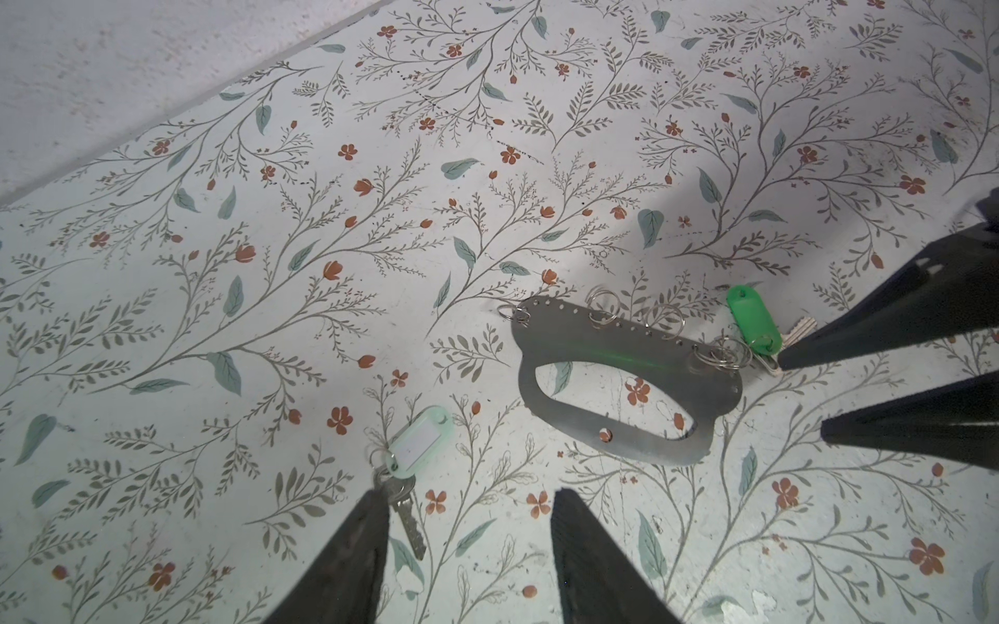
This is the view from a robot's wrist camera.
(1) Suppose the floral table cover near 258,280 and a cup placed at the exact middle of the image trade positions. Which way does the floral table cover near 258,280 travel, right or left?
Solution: right
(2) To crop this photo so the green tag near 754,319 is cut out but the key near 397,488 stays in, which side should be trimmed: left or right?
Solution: right
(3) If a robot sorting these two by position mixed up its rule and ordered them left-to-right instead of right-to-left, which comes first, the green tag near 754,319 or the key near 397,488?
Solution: the key
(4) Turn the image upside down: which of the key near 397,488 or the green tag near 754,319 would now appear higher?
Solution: the key
